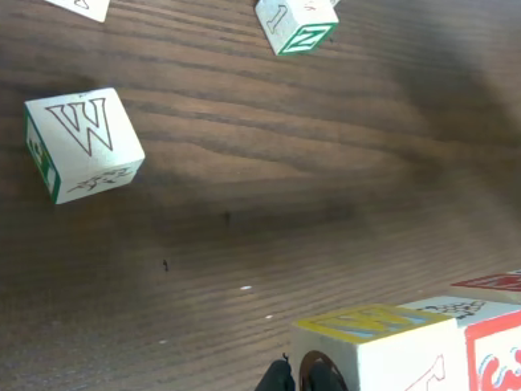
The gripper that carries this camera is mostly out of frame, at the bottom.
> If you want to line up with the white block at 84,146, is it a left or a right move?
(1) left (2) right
1
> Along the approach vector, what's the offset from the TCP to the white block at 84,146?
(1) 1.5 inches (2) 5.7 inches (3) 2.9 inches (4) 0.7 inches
3
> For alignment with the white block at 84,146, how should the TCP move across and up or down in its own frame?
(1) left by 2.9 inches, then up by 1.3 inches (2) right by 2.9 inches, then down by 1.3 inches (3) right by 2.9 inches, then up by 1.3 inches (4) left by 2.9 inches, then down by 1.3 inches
1
